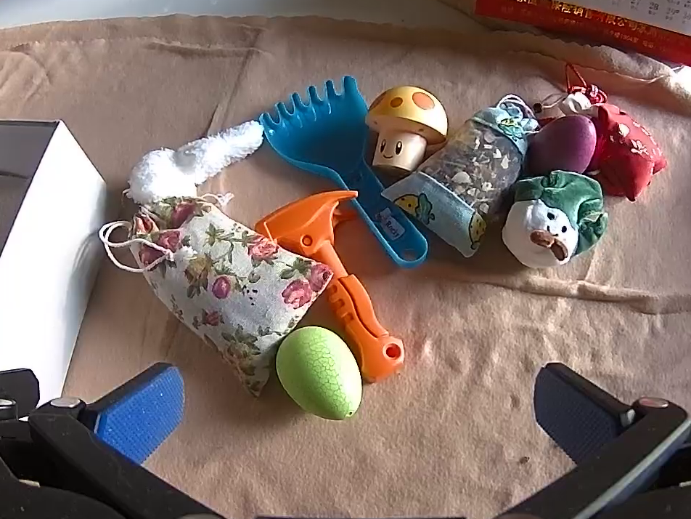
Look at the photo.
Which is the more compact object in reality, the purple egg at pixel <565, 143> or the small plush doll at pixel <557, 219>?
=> the purple egg
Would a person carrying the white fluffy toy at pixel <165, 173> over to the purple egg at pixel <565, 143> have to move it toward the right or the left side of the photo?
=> right
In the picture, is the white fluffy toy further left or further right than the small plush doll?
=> left
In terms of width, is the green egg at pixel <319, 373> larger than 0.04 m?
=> yes
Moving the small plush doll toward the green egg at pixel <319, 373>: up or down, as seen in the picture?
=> down
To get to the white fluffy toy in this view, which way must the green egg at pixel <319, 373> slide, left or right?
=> left
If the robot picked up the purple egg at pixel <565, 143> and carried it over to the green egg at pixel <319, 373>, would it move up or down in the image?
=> down
